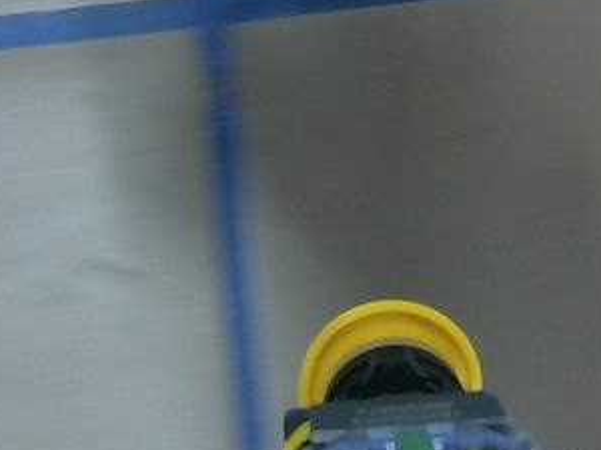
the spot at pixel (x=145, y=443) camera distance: 0.316 m
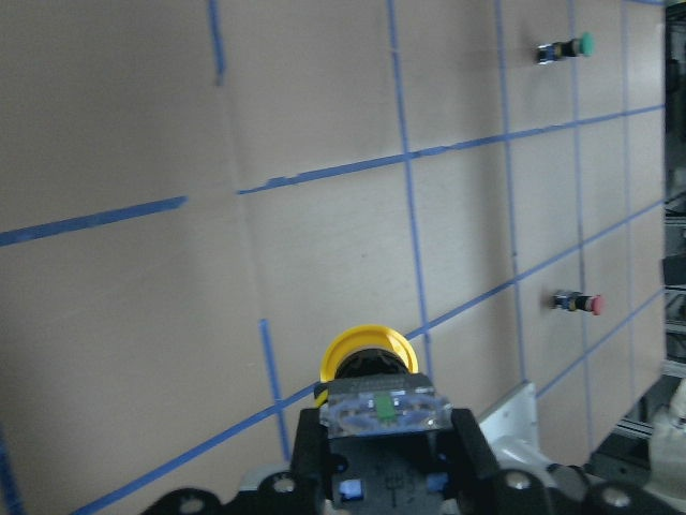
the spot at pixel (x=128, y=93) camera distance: 0.449 m
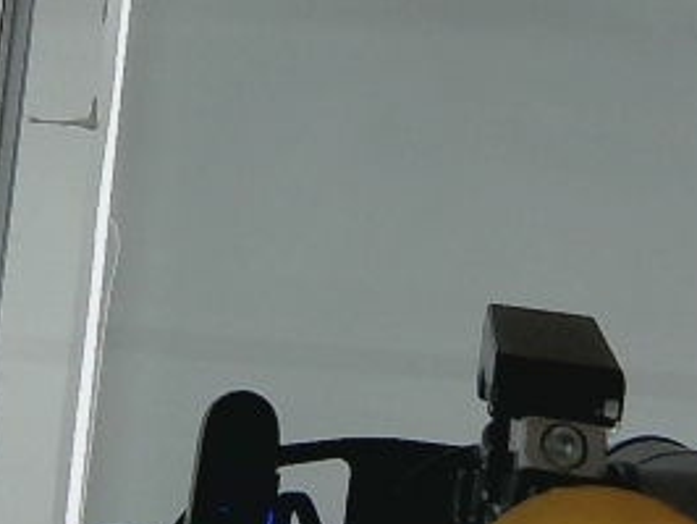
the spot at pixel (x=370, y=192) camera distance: 2.468 m
